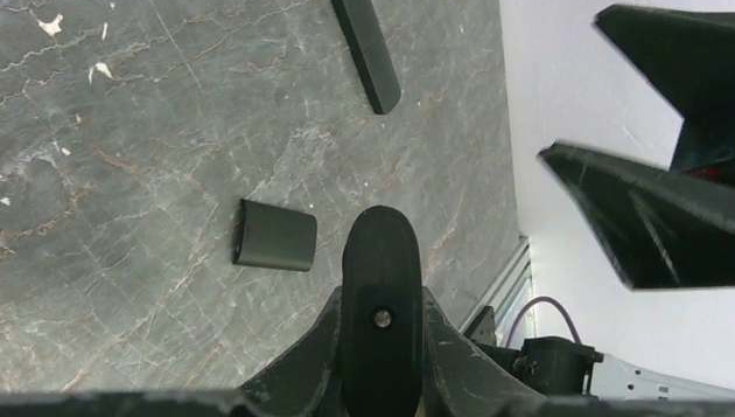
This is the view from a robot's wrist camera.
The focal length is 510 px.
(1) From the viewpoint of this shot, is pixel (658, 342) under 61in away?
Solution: Yes
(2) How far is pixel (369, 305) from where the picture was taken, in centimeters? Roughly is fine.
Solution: 9cm
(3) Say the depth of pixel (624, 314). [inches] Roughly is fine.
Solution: 31in
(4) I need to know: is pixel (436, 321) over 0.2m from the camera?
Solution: No
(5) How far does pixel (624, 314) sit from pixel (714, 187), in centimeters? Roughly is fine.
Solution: 69cm
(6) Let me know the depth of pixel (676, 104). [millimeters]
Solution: 256mm
